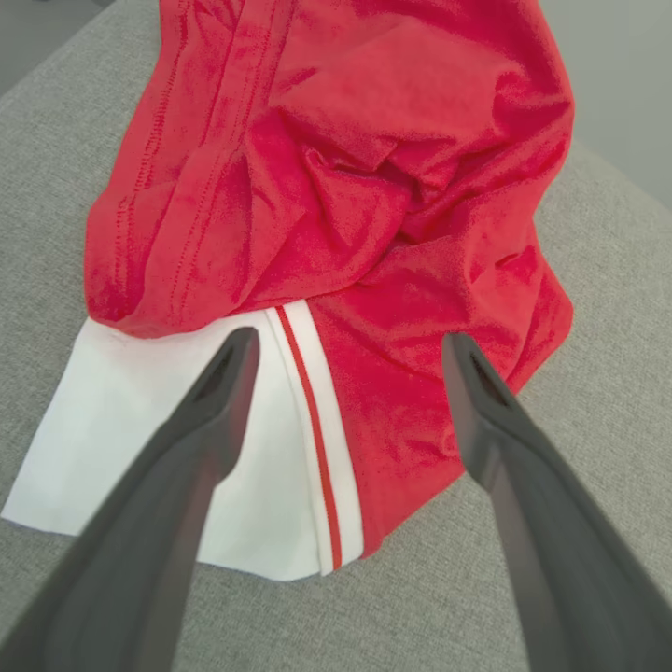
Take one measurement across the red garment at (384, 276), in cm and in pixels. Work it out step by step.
Real span ≈ 19.4 cm
Endpoints: (86, 275), (554, 277)
Span in the image = √((554 − 86)² + (277 − 275)²) = 468 px
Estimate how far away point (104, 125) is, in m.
0.200
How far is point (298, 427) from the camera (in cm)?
17.5
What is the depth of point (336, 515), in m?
0.156
